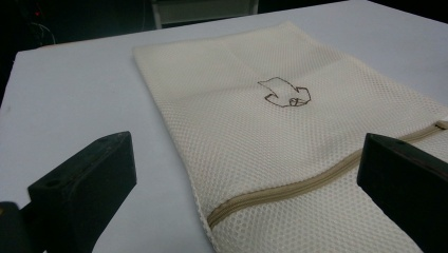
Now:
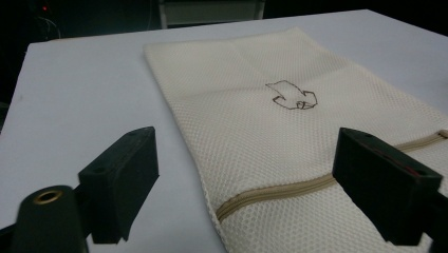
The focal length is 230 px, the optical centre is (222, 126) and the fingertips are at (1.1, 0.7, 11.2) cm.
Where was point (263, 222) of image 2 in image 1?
[255, 228]
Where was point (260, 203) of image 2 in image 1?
[251, 208]
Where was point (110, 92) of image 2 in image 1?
[99, 98]
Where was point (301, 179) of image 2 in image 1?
[294, 180]
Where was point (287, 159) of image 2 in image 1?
[280, 160]
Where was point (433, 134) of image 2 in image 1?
[430, 126]
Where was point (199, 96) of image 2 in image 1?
[189, 98]
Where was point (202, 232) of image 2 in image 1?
[193, 240]
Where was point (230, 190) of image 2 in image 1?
[221, 195]
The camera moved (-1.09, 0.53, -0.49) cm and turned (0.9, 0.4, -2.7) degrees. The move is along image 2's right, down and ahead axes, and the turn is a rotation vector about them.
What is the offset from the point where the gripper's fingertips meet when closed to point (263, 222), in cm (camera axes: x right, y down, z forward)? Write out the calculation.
Match in image 1: (255, 228)
Lens distortion: small
Corrected for the turn = (255, 228) rotated by (-0.9, -0.4, 2.7) degrees = (249, 234)
Disparity in x = 249 − 263 = -14 px
Pixels from centre = 249 − 222 = 27 px
Depth = (focal length × move right − pixels from centre × move ahead) / disparity = (230 × (-1.09) − 27 × (-0.49)) / (-14) = (-250.7 − (-13.23)) / (-14) = -237.47 / (-14) = 17.0 cm
Right of the camera = (x − centre x) × depth / focal length = (263 − 222) × 17.0 / 230 = 3.0 cm
Down from the camera = (y − centre y) × depth / focal length = (222 − 126) × 17.0 / 230 = 7.1 cm
Offset = (right, down, depth) − fingertips = (3.0, 7.1, 17.0) − (1.1, 0.7, 11.2) = (1.9, 6.4, 5.8) cm
Between the fingers? no
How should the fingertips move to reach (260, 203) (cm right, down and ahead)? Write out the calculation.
Match in image 1: (251, 208)
Lens distortion: small
Corrected for the turn = (251, 208) rotated by (-0.9, -0.4, 2.7) degrees = (246, 213)
Disparity in x = 246 − 260 = -14 px
Pixels from centre = 246 − 222 = 24 px
Depth = (focal length × move right − pixels from centre × move ahead) / disparity = (230 × (-1.09) − 24 × (-0.49)) / (-14) = (-250.7 − (-11.76)) / (-14) = -238.94 / (-14) = 17.1 cm
Right of the camera = (x − centre x) × depth / focal length = (260 − 222) × 17.1 / 230 = 2.8 cm
Down from the camera = (y − centre y) × depth / focal length = (203 − 126) × 17.1 / 230 = 5.7 cm
Offset = (right, down, depth) − fingertips = (2.8, 5.7, 17.1) − (1.1, 0.7, 11.2) = (1.7, 5.0, 5.9) cm
Between the fingers? no
